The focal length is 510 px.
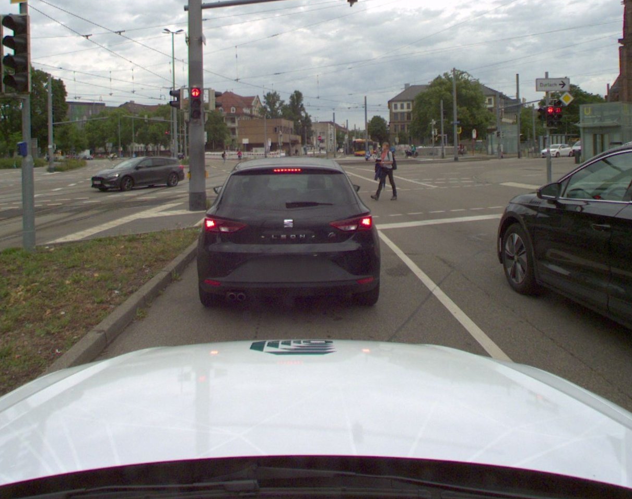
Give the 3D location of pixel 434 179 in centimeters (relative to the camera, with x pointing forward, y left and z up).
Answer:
(2599, -593, 359)

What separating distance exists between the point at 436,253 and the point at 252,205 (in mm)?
3907

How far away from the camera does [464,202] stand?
15226 mm

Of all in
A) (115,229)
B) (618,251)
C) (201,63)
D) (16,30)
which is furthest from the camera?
(201,63)

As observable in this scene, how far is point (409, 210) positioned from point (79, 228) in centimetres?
777

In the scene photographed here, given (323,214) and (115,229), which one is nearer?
(323,214)

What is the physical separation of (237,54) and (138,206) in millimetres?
15182

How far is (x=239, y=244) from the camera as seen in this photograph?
176 inches

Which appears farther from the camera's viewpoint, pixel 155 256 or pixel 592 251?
pixel 155 256

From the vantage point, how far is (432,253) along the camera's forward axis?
25.0ft

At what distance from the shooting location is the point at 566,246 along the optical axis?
459cm

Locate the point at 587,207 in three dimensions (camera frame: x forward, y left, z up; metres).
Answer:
(4.32, -2.21, 0.36)

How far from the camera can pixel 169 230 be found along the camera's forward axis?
358 inches

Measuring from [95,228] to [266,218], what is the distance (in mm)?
7076

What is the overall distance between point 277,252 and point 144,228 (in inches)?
248

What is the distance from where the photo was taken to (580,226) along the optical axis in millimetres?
4302

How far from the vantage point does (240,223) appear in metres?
4.57

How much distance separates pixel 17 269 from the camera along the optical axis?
644cm

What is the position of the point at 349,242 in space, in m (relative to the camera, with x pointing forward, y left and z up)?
(4.57, -0.28, 0.07)

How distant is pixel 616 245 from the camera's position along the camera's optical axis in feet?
13.0

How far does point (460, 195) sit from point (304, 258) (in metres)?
14.2

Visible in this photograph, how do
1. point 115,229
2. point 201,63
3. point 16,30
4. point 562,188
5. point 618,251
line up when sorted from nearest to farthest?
point 618,251 → point 562,188 → point 16,30 → point 115,229 → point 201,63

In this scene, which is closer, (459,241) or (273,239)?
(273,239)
